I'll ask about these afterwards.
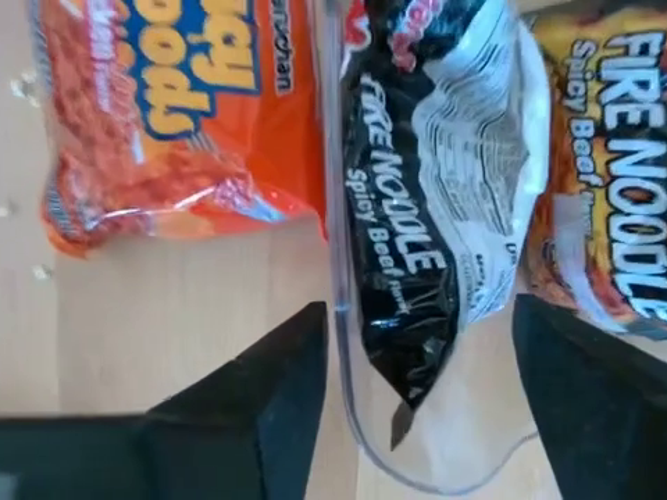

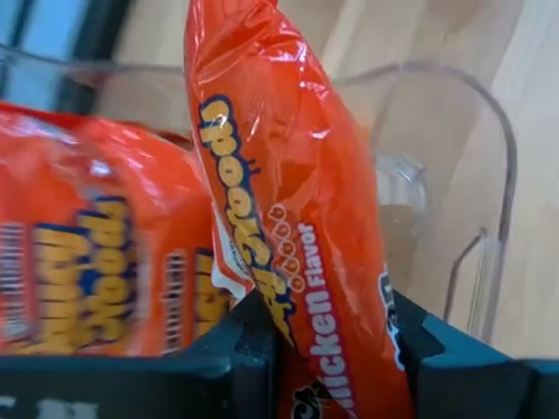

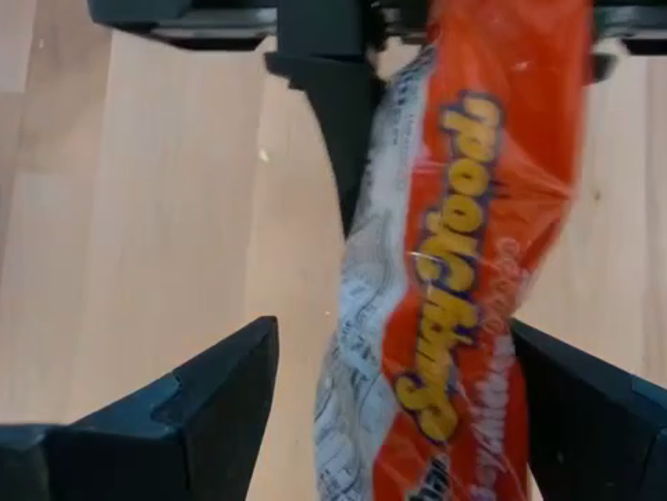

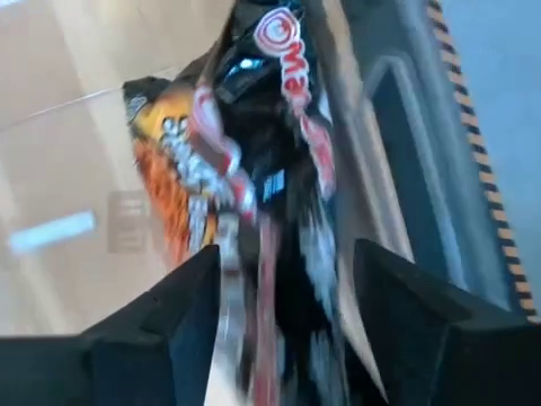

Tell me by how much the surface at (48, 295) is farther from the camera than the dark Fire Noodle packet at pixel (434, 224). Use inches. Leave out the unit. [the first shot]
3.1
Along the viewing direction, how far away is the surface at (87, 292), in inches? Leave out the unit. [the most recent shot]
7.1
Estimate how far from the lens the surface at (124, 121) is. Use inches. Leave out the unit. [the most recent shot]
7.0
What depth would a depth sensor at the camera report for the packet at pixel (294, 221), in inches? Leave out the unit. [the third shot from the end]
2.4
